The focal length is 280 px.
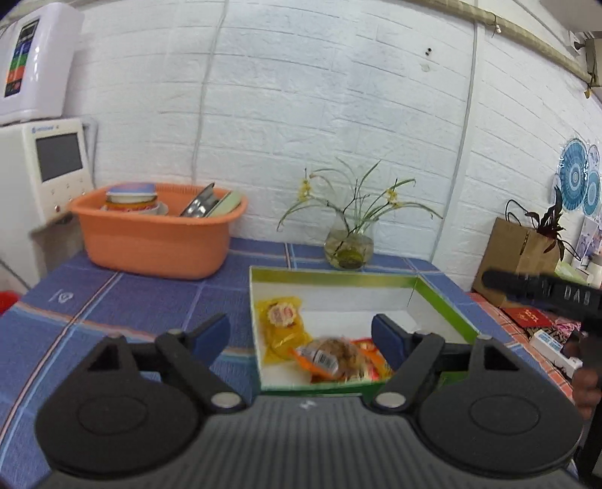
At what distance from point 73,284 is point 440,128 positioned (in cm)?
85.4

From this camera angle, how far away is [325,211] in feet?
2.171

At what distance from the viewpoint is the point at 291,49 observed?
1.663 feet

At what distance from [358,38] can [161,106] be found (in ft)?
1.573

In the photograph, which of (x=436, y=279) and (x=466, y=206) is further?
(x=466, y=206)

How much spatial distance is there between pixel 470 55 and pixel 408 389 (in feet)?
2.797

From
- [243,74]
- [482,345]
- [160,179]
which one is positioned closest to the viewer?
[482,345]

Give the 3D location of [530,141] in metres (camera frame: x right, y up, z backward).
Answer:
(0.715, 0.351, -0.648)

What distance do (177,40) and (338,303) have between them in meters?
0.660

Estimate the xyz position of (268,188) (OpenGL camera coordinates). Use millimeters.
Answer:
(-94, 140, -624)

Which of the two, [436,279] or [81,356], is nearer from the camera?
[81,356]

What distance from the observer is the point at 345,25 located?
49.4 cm

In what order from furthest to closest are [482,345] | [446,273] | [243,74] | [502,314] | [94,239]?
[446,273], [502,314], [243,74], [94,239], [482,345]

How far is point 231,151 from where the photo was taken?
0.581 metres

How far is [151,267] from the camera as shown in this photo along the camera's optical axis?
39.7 cm

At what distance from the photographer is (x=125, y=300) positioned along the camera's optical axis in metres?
0.336

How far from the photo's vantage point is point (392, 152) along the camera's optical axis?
24.73 inches

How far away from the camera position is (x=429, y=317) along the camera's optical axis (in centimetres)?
39.7

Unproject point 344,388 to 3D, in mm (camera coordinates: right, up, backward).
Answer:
(27, -109, -201)

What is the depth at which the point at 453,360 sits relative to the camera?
0.086 metres

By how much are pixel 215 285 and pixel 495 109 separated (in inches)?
33.34

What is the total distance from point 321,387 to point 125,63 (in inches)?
29.78

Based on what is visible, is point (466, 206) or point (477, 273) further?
point (477, 273)
